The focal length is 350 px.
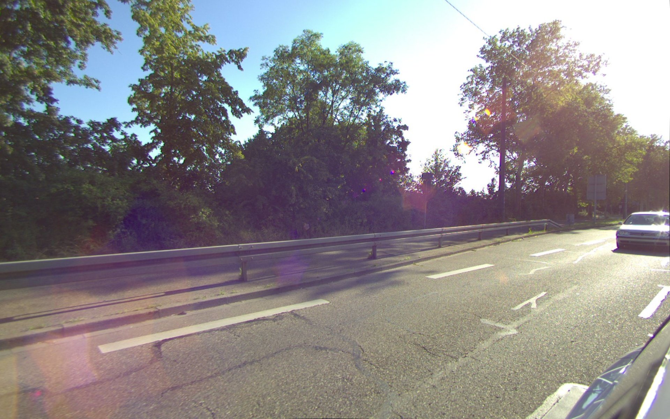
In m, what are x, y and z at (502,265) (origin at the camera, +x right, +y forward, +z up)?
(4.31, 8.69, -1.46)

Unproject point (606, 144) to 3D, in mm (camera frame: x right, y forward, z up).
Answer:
(31024, 38947, 6596)

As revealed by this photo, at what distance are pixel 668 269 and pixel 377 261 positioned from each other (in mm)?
7054

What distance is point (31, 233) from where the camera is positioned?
714 cm

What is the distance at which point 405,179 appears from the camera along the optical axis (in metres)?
22.9

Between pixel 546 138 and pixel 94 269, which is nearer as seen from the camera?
pixel 94 269

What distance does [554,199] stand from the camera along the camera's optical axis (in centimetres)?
4775

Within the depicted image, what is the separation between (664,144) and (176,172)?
94.8 meters

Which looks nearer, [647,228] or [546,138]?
[647,228]

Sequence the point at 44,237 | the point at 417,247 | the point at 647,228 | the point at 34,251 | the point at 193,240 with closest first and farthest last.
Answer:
the point at 34,251 → the point at 44,237 → the point at 193,240 → the point at 417,247 → the point at 647,228

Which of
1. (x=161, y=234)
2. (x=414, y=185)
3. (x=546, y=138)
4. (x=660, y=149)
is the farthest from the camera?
(x=660, y=149)

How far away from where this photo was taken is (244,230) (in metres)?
10.6

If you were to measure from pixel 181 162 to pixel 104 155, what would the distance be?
15.7ft

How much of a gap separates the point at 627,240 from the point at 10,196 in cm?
1916

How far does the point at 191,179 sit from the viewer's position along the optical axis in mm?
13458

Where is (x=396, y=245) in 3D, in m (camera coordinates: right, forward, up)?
(2.19, 11.47, -1.29)

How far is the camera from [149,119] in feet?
47.9

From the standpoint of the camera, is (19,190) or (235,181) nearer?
(19,190)

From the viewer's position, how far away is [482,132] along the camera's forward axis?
105 feet

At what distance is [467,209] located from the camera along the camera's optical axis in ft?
75.3

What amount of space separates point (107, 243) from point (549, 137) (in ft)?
104

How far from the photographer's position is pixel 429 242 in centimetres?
1283

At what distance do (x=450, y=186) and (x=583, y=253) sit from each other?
1044 centimetres
